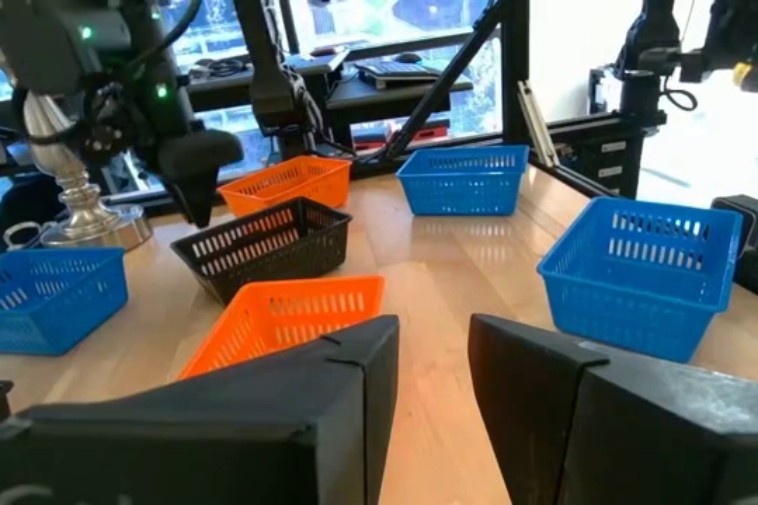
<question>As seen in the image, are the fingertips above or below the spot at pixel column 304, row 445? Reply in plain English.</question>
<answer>In the image, the fingertips are above the spot at pixel column 304, row 445.</answer>
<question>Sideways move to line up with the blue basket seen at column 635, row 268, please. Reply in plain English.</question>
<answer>For the blue basket seen at column 635, row 268: 21.1 centimeters right.</answer>
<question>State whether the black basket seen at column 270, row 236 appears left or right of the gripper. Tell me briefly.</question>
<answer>Hmm, left.</answer>
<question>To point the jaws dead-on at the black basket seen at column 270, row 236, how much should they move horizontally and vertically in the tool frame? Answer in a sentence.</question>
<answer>The sideways and vertical offset from the gripper's axis to the black basket seen at column 270, row 236 is 15.3 centimeters left and 10.0 centimeters down.</answer>
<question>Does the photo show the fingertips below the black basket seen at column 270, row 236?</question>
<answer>Yes.</answer>
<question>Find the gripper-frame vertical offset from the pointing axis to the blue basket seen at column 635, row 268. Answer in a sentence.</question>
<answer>The up/down move of the end effector in its own frame that lines it up with the blue basket seen at column 635, row 268 is 9.7 centimeters down.</answer>
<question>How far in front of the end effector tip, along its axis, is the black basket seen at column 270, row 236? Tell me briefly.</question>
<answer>The black basket seen at column 270, row 236: 40.0 centimeters.</answer>
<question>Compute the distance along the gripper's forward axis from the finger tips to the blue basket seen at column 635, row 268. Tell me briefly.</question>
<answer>Roughly 29.3 centimeters.</answer>
